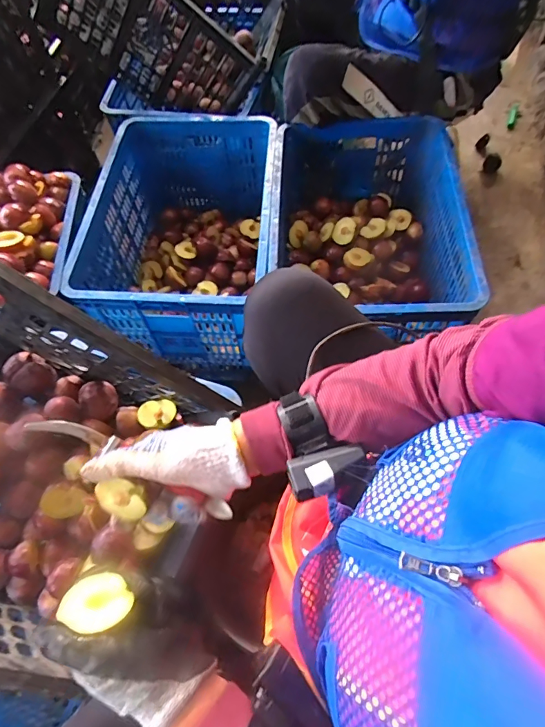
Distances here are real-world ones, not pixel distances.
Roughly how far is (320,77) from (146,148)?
50.9 cm

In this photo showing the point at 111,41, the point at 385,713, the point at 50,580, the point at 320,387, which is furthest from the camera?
the point at 111,41

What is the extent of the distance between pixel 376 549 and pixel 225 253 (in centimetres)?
89.9

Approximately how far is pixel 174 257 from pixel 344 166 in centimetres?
48.7

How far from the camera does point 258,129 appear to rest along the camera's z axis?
0.984 m

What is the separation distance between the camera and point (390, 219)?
1046mm

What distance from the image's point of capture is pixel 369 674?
24.6cm

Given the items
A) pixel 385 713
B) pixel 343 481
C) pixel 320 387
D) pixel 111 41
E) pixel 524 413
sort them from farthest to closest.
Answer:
1. pixel 111 41
2. pixel 320 387
3. pixel 343 481
4. pixel 524 413
5. pixel 385 713

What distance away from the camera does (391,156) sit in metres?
1.073

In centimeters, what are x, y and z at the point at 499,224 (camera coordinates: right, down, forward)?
(64.8, -39.4, 118.1)

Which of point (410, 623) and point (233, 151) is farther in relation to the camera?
point (233, 151)

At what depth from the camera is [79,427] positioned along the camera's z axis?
59.6 cm

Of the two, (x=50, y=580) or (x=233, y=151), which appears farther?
(x=233, y=151)

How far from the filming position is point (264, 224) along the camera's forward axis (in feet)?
2.747

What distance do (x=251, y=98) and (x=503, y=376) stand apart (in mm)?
962

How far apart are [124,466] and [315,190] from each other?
95.3cm

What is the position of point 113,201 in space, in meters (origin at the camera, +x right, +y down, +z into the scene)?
(-0.351, -0.359, 0.942)

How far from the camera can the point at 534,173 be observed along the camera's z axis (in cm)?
121.0

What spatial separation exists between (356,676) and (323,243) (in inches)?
34.86

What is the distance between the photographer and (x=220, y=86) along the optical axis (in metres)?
1.118

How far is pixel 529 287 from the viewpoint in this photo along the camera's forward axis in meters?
1.049

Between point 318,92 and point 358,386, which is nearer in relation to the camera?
point 358,386

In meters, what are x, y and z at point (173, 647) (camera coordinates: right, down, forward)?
(-0.077, 0.222, 0.325)
